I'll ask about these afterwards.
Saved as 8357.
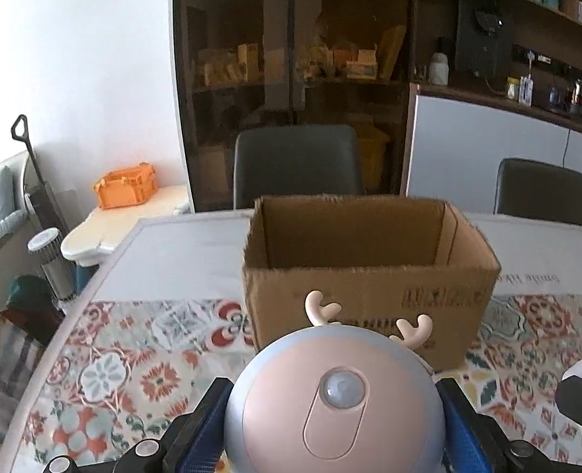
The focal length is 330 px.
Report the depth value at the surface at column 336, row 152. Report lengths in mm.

The depth is 971 millimeters.

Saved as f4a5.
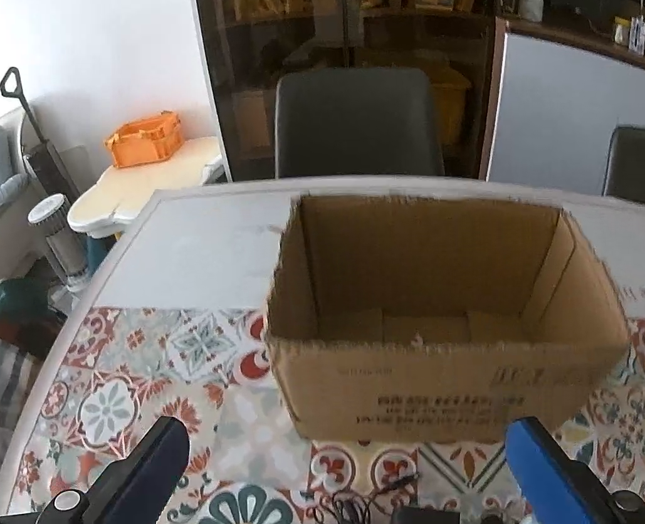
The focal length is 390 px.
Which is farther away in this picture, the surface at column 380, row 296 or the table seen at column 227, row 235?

The table seen at column 227, row 235 is the farther one.

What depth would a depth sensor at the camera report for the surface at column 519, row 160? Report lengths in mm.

Roughly 990 millimeters.

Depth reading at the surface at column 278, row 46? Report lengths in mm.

I'd estimate 1033 millimeters.

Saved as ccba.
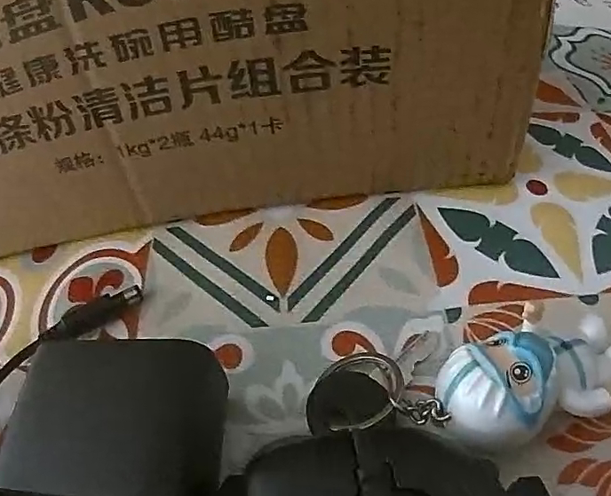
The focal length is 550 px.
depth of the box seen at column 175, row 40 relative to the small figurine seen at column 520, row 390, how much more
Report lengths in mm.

Around 31 millimeters, I think.

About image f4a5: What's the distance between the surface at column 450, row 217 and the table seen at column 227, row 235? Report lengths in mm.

Roughly 344 millimeters.

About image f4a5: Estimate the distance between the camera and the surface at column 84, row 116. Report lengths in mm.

Maybe 1510 millimeters.

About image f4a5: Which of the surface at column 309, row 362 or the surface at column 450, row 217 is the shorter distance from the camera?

The surface at column 309, row 362 is closer to the camera.

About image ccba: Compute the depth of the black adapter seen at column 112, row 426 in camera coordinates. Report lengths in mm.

Somewhere near 107 millimeters.

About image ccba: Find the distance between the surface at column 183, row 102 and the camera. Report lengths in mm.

The surface at column 183, row 102 sits about 151 millimeters away.

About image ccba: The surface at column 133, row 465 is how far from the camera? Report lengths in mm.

The depth is 100 millimeters.

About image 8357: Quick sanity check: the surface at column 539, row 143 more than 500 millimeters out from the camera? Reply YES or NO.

YES.

